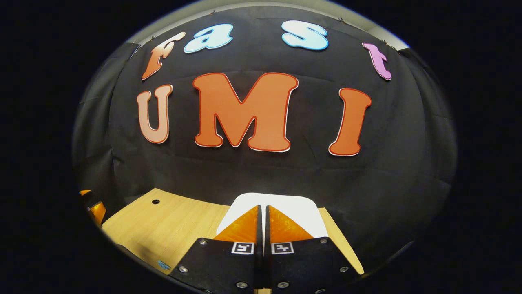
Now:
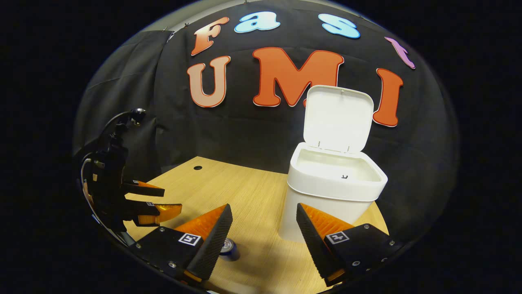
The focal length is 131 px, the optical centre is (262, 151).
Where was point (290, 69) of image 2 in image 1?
[232, 101]
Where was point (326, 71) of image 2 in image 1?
[275, 101]
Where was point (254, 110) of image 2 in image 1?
[198, 149]
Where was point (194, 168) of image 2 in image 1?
[152, 202]
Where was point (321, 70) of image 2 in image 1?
[268, 101]
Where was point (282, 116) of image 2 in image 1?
[229, 156]
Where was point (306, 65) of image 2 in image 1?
[250, 96]
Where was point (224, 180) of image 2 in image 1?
[180, 219]
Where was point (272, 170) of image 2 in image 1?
[227, 204]
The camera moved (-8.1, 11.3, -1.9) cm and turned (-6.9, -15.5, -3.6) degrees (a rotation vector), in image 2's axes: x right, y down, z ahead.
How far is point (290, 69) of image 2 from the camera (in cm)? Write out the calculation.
Match in image 1: (232, 101)
Lens distortion: too large to triangulate
Depth by eye ≈ 37.5 cm
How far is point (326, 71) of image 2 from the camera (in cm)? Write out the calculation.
Match in image 1: (275, 101)
Lens distortion: too large to triangulate
Depth by eye ≈ 33.7 cm
